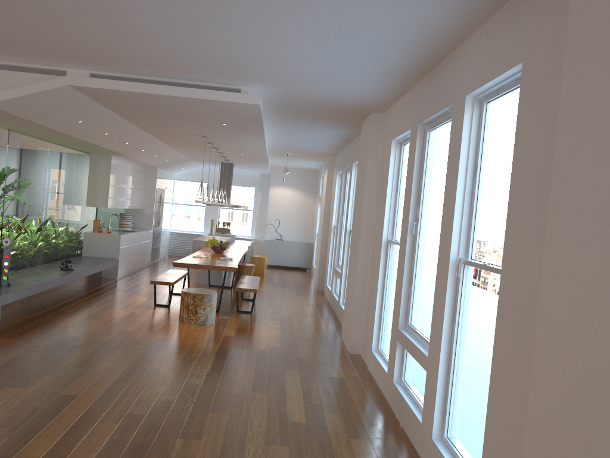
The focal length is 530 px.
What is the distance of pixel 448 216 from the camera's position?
3357 mm

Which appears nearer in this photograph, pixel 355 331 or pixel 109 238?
pixel 355 331

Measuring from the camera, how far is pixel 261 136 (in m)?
7.25

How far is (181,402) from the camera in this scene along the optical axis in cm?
405

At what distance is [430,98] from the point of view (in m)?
4.01

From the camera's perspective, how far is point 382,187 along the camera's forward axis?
553 cm

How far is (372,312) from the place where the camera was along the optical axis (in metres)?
5.51

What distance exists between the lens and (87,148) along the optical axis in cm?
869

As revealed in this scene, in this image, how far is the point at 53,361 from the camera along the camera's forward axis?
474 centimetres

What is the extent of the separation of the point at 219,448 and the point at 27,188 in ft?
18.4

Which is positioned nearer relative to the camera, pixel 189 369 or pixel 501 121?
pixel 501 121

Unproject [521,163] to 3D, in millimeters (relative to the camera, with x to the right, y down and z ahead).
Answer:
(986, -300, 2406)

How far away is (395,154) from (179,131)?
358 centimetres

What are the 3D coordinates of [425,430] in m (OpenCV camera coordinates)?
(0.78, 1.30, 3.43)

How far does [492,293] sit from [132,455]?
7.50ft

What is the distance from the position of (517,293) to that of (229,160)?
9.60 m

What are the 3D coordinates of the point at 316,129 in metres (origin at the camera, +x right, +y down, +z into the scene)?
(0.16, -1.39, 7.40)

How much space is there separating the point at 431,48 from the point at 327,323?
187 inches

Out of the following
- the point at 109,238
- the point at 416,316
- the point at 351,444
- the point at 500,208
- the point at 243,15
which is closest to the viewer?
the point at 500,208

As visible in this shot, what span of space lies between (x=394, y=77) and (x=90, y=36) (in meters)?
2.39

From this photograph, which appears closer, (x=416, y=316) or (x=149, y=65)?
(x=416, y=316)

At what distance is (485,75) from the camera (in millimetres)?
2943

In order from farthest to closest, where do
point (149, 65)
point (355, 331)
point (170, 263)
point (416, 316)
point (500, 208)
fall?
point (170, 263), point (355, 331), point (149, 65), point (416, 316), point (500, 208)
